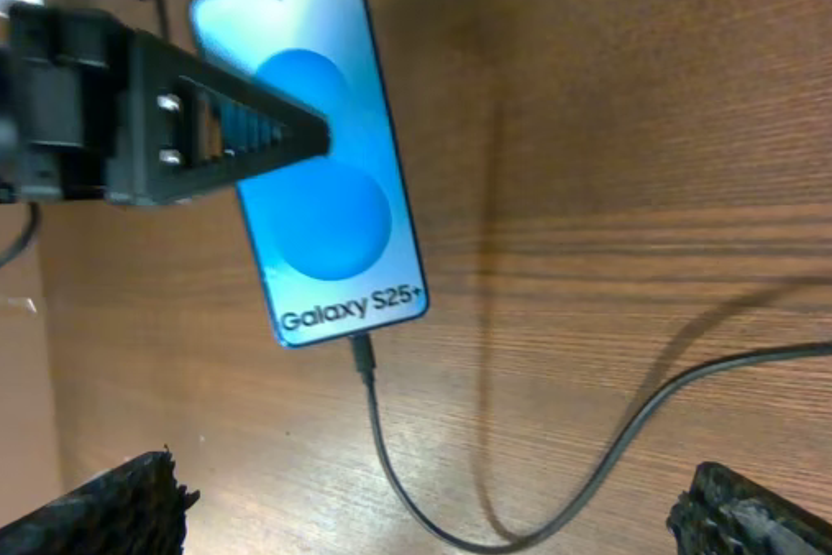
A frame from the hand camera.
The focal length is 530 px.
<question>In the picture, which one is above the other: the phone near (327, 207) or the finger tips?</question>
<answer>the phone near (327, 207)</answer>
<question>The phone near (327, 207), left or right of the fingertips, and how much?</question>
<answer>5.1 centimetres left</answer>
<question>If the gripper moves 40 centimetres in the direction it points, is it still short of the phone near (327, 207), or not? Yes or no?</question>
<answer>no</answer>
